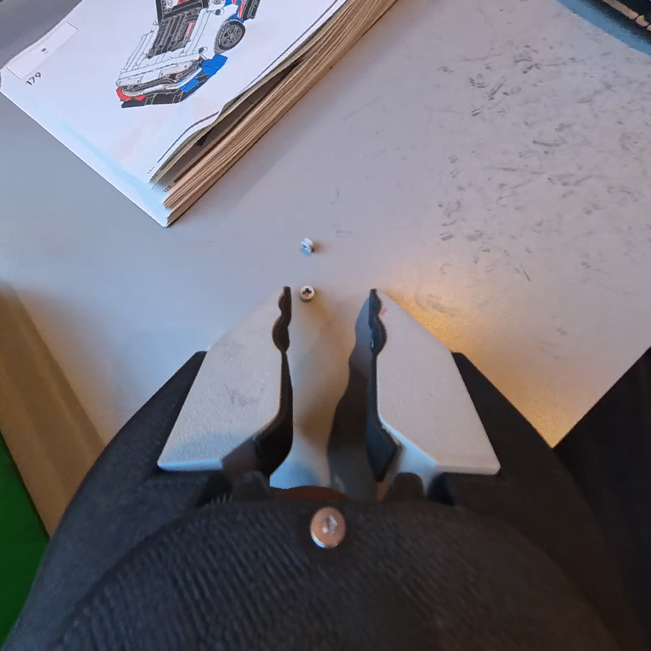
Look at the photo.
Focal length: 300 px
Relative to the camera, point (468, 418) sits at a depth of 0.073 m.
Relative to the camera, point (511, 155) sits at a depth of 0.167 m.
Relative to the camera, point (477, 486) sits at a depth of 0.060 m.
